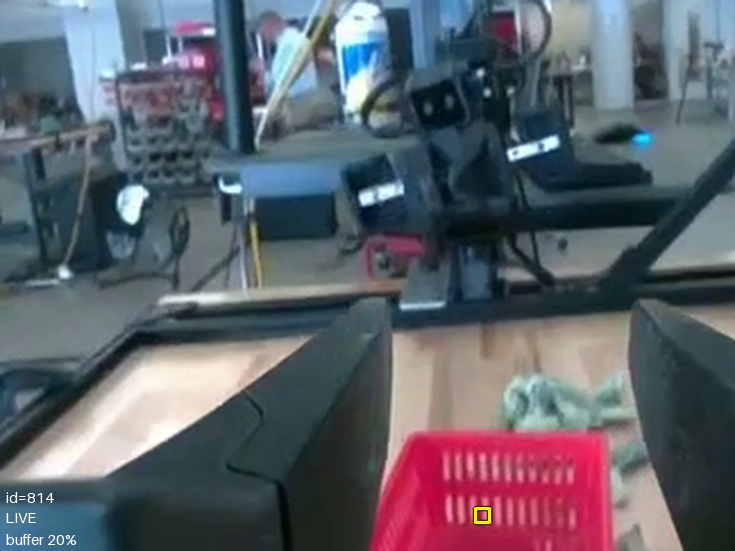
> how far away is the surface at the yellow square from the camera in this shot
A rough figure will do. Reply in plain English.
About 42 cm.
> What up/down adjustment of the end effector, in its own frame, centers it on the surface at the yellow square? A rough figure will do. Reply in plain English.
Nudge it 26 cm down.
